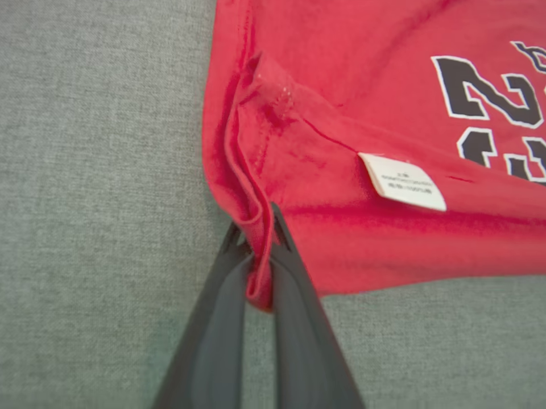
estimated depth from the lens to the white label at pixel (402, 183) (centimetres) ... 11.5
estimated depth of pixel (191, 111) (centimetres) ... 11.9
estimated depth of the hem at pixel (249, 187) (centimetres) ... 9.5
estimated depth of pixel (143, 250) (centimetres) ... 10.1
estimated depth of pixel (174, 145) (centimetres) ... 11.3
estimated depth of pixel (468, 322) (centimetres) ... 13.9
